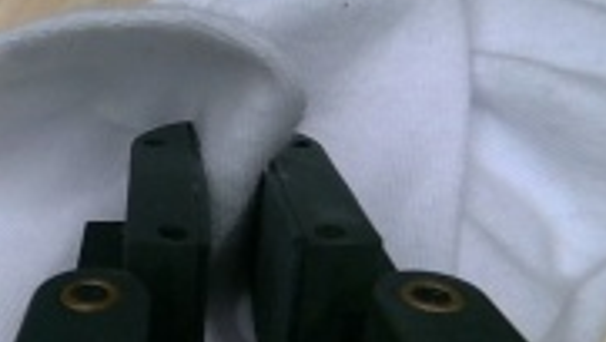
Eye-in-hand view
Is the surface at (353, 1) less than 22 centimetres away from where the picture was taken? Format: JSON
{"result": true}

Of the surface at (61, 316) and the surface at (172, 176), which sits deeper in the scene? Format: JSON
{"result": "surface at (172, 176)"}

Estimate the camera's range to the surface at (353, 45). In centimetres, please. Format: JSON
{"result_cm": 12.1}

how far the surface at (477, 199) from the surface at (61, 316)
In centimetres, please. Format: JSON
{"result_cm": 7.3}

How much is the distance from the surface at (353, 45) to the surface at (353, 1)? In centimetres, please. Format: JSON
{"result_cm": 0.7}

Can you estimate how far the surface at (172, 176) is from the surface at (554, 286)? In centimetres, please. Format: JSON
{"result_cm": 5.9}

